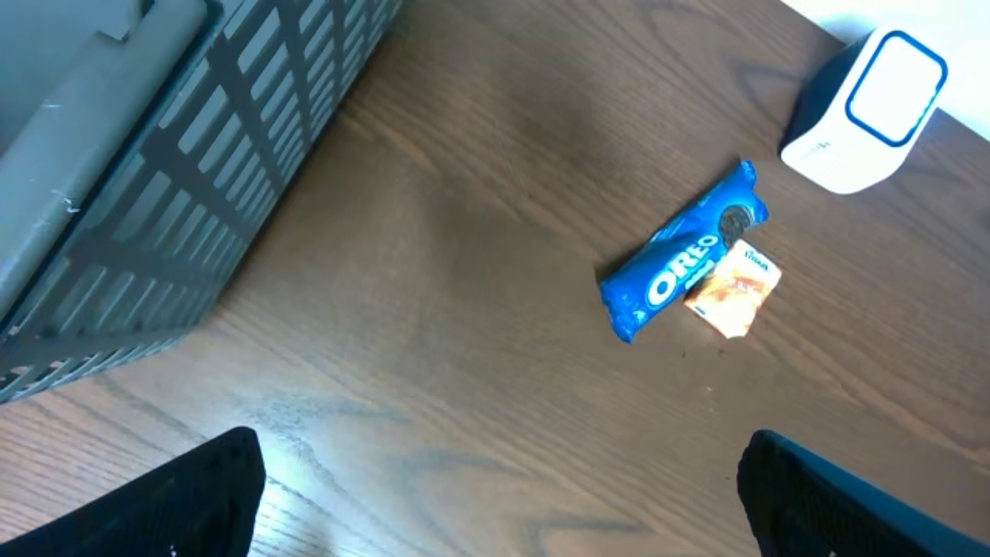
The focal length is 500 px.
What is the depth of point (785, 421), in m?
0.455
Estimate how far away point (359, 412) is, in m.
0.371
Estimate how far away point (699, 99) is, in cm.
47.6
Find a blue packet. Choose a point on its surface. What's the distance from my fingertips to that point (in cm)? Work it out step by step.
Where the fingertips would meet: pixel (493, 457), depth ≈ 9.5 cm
Blue packet: pixel (686, 248), depth ≈ 41.1 cm
Ahead = object depth - fingertip depth = 41.1 - 9.5 = 31.6 cm
Right of the fingertips ≈ 15.5 cm
Down from the fingertips ≈ -6.0 cm
Straight-line distance = √(ahead² + right² + down²) = √(31.6² + 15.5² + (-6.0)²) = 35.7 cm
